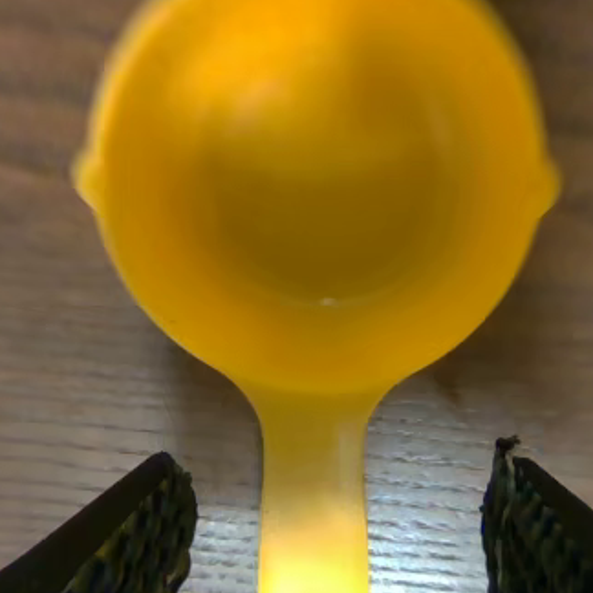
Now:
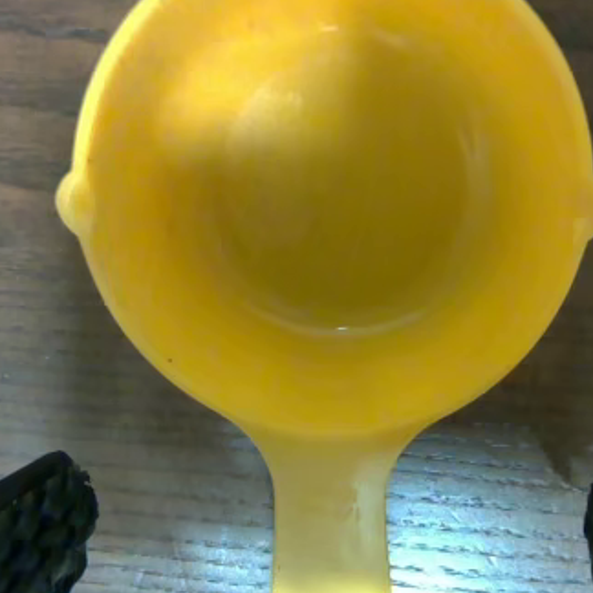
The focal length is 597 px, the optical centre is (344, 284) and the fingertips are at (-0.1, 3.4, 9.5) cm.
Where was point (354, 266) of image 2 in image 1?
[338, 243]
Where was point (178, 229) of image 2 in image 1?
[178, 208]
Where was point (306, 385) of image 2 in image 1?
[293, 348]
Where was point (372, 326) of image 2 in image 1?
[353, 298]
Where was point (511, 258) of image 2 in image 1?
[475, 237]
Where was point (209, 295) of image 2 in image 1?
[205, 268]
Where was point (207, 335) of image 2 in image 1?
[204, 303]
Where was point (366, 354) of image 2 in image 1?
[349, 321]
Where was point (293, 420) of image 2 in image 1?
[282, 378]
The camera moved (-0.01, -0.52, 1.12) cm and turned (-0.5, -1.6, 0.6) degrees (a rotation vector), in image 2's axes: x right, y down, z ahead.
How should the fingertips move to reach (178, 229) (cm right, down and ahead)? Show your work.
Same point in image 1: (178, 208)
Lens distortion: small
Corrected for the turn = (178, 208) rotated by (0.5, 1.6, -0.6) degrees = (195, 205)
Disparity in y = 205 - 229 = -24 px
Pixels from centre = 205 - 284 = -79 px
Depth = (focal length * move down - pixels from centre * move ahead) / disparity = (597 * (-0.52) - (-79) * 1.12) / (-24) = (-310.44 - (-88.48)) / (-24) = -221.96 / (-24) = 9.2 cm
Right of the camera = (x - centre x) * depth / focal length = (178 - 344) * 9.2 / 597 = -2.6 cm
Down from the camera = (y - centre y) * depth / focal length = (229 - 284) * 9.2 / 597 = -0.8 cm
Offset = (right, down, depth) - fingertips = (-2.6, -0.8, 9.2) - (-0.1, 3.4, 9.5) = (-2.5, -4.2, -0.3) cm
Would closing now pinch that exact spot? no
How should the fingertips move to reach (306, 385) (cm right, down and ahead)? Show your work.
Same point in image 1: (293, 348)
Lens distortion: small
Corrected for the turn = (293, 348) rotated by (0.5, 1.6, -0.6) degrees = (310, 343)
Disparity in y = 343 - 385 = -42 px
Pixels from centre = 343 - 284 = 59 px
Depth = (focal length * move down - pixels from centre * move ahead) / disparity = (597 * (-0.52) - 59 * 1.12) / (-42) = (-310.44 - 66.08) / (-42) = -376.52 / (-42) = 9.0 cm
Right of the camera = (x - centre x) * depth / focal length = (306 - 344) * 9.0 / 597 = -0.6 cm
Down from the camera = (y - centre y) * depth / focal length = (385 - 284) * 9.0 / 597 = 1.5 cm
Offset = (right, down, depth) - fingertips = (-0.6, 1.5, 9.0) - (-0.1, 3.4, 9.5) = (-0.5, -1.9, -0.5) cm
Would closing now pinch that exact spot? no
